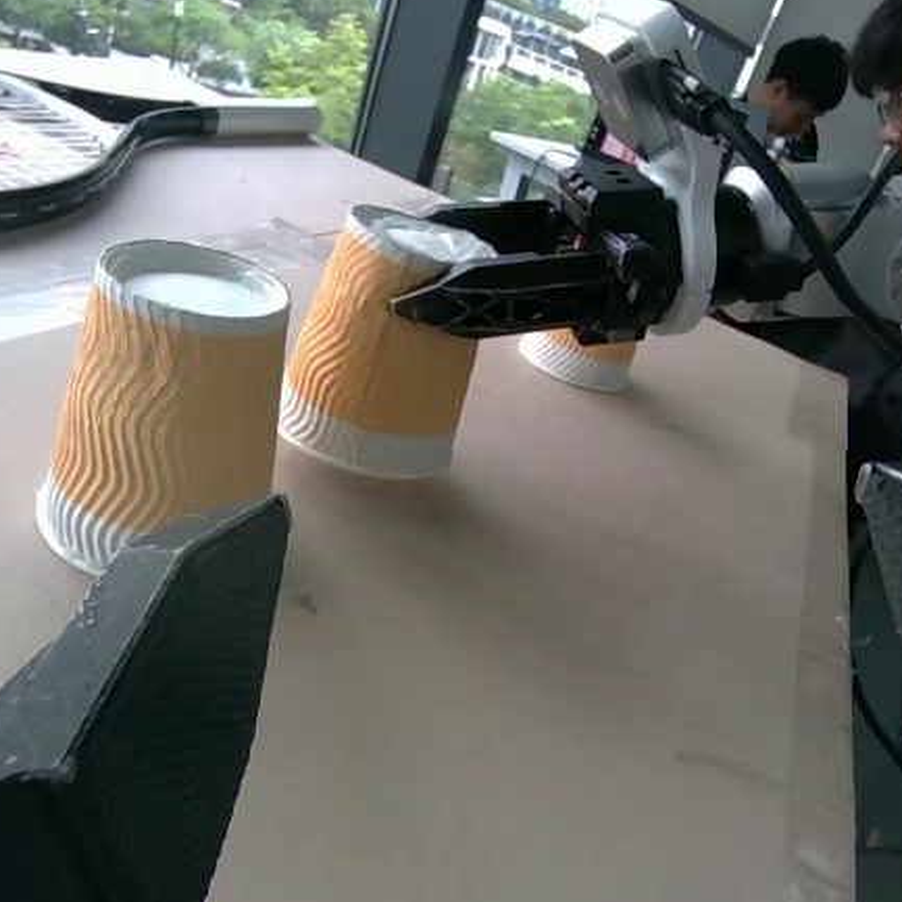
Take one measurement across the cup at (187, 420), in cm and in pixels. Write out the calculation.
Physical size ≈ 5.7 cm
Opposite edges: (69, 390), (273, 443)
Size in pixels = √((273 - 69)² + (443 - 390)²) = 211 px
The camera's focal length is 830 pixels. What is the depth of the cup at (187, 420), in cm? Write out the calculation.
Depth = focal length × physical size / size in pixels = 830 × 5.7 / 211 = 22.4 cm
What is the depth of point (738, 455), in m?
0.475
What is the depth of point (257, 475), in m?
0.247
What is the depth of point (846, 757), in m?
0.270
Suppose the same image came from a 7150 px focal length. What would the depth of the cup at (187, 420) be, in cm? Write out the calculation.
Depth = focal length × physical size / size in pixels = 7150 × 5.7 / 211 = 193.2 cm
